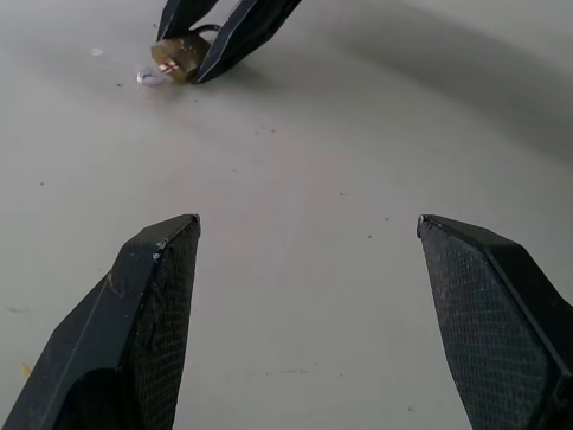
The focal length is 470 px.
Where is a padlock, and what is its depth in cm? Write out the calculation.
Location: (178, 56)
Edge pixels: (160, 41), (199, 64)
Apparent span = √((199 − 160)² + (64 − 41)²) = 45 px
Actual span ≈ 2.3 cm
Depth = focal length × actual span ÷ apparent span = 470 × 2.3 ÷ 45 = 24.0 cm
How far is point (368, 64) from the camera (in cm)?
25.6
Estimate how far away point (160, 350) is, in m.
0.071
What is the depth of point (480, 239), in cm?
8.1
